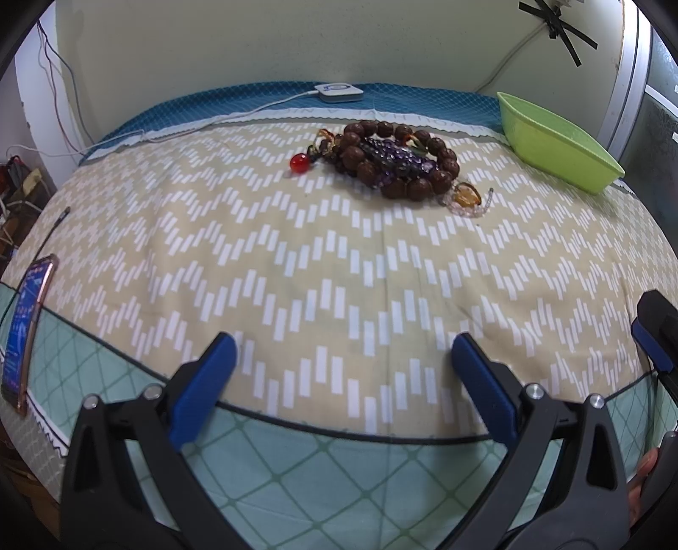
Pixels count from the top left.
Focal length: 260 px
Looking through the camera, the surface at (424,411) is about 91 mm away.
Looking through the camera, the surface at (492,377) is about 73 mm away.
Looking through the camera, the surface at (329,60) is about 337 mm away.
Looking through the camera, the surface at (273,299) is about 124 mm away.
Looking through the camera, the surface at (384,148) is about 175 mm away.
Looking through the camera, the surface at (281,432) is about 87 mm away.
